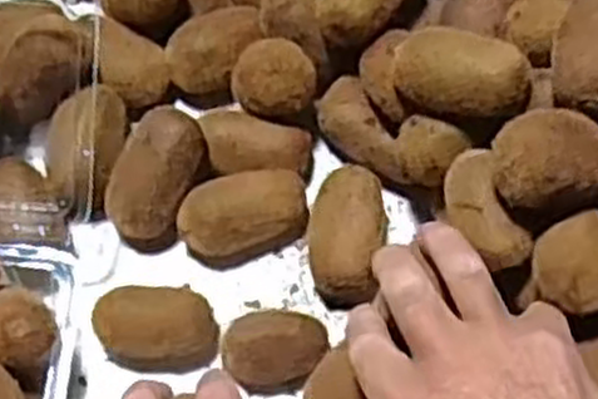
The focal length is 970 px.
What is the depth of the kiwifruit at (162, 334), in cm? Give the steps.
Edge pixels: (93, 328), (218, 328)
Real size ≈ 6.6 cm
Size in pixels = 218 - 93 = 125 px
Distance from the camera = focal length * real size / size in pixels = 970 * 6.6 / 125 = 51.2 cm
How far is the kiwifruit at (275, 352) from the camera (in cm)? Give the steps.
Edge pixels: (220, 347), (329, 347)
Real size ≈ 5.7 cm
Size in pixels = 329 - 220 = 109 px
Distance from the camera = focal length * real size / size in pixels = 970 * 5.7 / 109 = 50.7 cm
